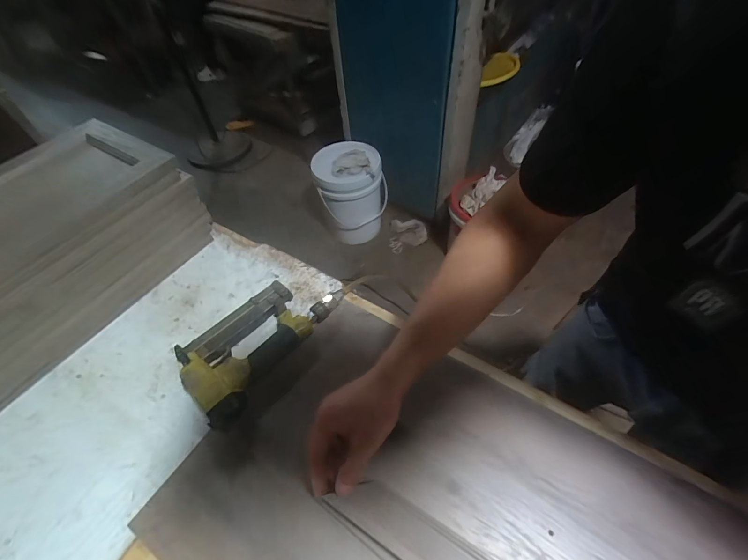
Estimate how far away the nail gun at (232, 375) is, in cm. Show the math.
Endpoints: (205, 416), (321, 300)
True size ≈ 23.5 cm
Apparent size = √((321 − 205)² + (416 − 300)²) = 164 px
Focal length ≈ 360 px
Depth = focal length × true size / apparent size = 360 × 23.5 / 164 = 51.6 cm
